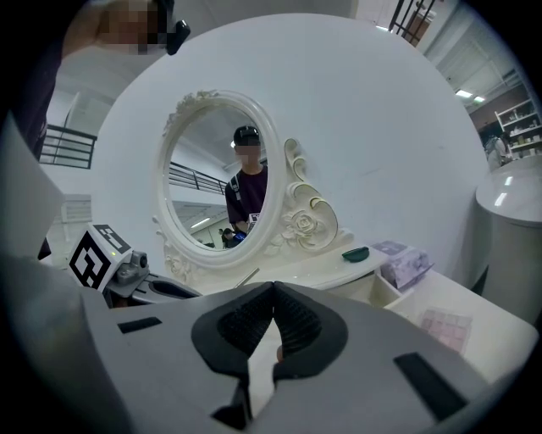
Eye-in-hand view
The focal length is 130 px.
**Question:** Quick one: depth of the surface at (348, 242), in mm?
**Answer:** That's 317 mm.

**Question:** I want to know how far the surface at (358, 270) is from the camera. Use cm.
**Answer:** 20 cm.

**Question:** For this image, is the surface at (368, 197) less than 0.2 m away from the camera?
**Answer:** nope

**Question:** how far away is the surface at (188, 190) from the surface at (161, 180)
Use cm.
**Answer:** Somewhere around 369 cm.

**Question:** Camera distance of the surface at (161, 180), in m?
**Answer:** Maybe 0.44 m.

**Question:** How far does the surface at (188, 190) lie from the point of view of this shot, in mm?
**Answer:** Close to 3399 mm.

